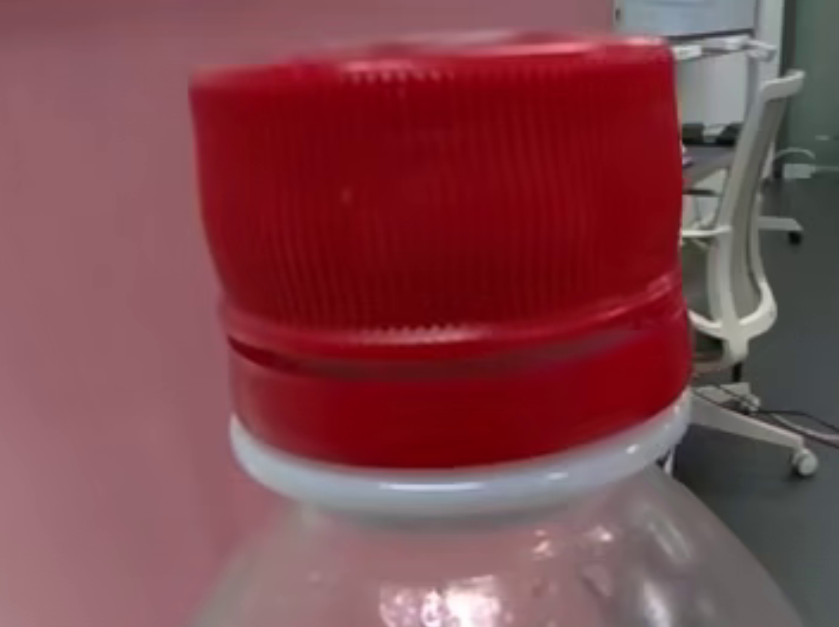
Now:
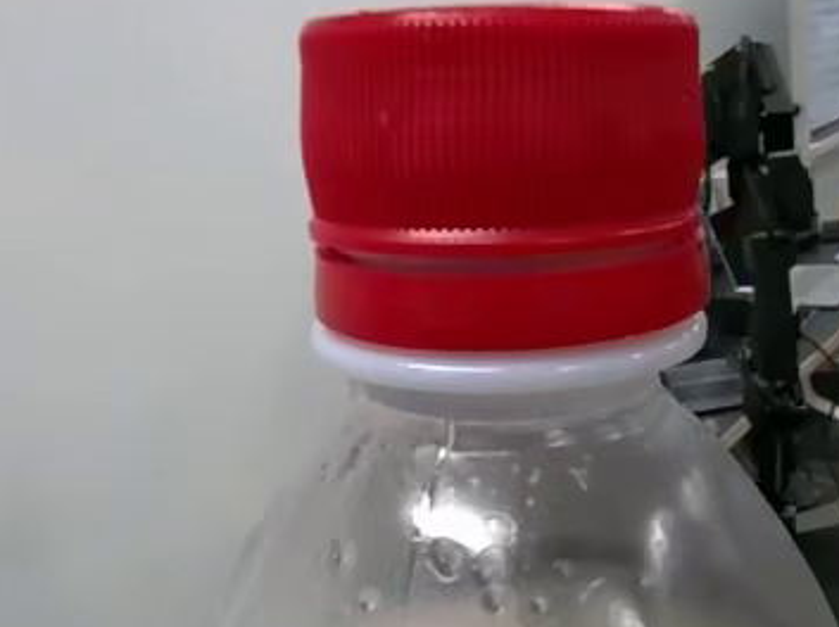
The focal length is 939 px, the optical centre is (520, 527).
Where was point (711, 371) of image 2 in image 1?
hidden
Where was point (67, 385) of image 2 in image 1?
out of view
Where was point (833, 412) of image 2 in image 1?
hidden
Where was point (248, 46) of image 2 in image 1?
out of view
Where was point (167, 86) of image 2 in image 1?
out of view
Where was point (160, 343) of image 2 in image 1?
out of view
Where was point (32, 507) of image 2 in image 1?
out of view
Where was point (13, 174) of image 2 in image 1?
out of view
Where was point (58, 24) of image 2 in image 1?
out of view
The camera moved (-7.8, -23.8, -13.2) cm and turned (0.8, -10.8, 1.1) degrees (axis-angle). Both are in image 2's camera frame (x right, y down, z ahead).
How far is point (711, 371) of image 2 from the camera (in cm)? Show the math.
Match in image 1: hidden, so can't triangulate
Estimated depth ≈ 181.8 cm
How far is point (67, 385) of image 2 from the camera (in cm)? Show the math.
Match in image 1: out of view, so can't triangulate
Estimated depth ≈ 143.0 cm
